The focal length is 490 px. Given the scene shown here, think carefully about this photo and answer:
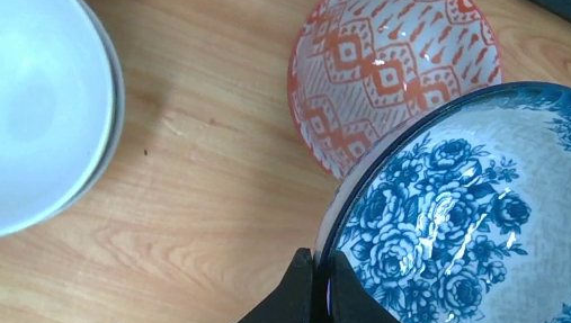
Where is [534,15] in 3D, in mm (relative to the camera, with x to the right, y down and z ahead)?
(166, -98, 318)

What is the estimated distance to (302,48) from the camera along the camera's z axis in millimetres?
243

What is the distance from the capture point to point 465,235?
0.598ft

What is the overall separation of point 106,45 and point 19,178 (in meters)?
0.074

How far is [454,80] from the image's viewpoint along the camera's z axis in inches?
10.54

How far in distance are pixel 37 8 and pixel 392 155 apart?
0.549 ft

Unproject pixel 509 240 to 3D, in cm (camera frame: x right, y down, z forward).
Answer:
(8.7, 3.1, 18.1)

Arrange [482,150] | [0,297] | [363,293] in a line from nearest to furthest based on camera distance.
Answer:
[363,293], [482,150], [0,297]

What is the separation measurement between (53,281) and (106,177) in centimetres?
6.7

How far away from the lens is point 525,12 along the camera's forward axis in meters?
0.317

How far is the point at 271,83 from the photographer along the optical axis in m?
0.296

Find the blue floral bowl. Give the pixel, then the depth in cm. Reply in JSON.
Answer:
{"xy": [502, 215], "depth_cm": 18.0}

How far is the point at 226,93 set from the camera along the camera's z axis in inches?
11.46

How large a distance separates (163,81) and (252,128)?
0.185 ft

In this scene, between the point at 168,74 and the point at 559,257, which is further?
the point at 168,74

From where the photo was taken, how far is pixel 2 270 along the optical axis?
0.910 feet

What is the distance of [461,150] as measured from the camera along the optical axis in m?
0.169

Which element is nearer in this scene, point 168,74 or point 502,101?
point 502,101
